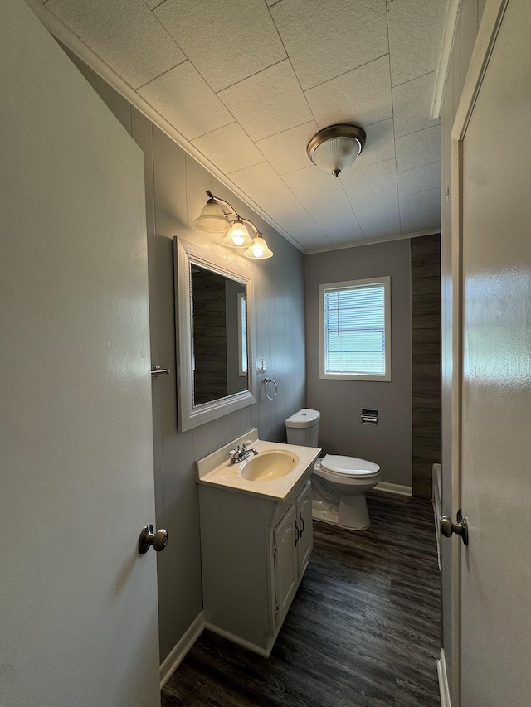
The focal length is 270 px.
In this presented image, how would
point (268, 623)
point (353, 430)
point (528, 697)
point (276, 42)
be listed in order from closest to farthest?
point (528, 697) → point (276, 42) → point (268, 623) → point (353, 430)

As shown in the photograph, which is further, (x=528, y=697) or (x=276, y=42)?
(x=276, y=42)

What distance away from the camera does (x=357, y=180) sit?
1.77 meters

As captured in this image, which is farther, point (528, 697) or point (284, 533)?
point (284, 533)

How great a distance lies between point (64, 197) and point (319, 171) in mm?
1551

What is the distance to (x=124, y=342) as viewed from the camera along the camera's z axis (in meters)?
0.72

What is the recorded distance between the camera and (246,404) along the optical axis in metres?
1.88

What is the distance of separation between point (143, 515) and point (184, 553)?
2.65ft

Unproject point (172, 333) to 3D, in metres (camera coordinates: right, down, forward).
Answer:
(-0.45, -0.10, 1.33)

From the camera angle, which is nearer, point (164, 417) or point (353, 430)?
point (164, 417)

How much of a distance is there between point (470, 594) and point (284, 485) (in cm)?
81

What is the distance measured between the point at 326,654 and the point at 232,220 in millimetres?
2381

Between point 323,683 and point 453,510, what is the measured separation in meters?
1.06

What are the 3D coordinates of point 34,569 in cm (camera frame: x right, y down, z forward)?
(-39, 37, 47)

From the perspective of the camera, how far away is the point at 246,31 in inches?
36.1

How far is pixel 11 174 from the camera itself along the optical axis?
1.46ft

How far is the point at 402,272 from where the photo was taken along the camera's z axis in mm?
2725

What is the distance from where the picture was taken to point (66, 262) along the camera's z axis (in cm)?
55

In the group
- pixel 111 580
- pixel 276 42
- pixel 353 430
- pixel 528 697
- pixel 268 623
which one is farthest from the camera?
pixel 353 430

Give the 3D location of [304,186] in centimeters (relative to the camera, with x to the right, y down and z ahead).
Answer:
(26, -111, 182)

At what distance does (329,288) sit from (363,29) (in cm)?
217

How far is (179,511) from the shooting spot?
1.36m

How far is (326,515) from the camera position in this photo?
2.35 m
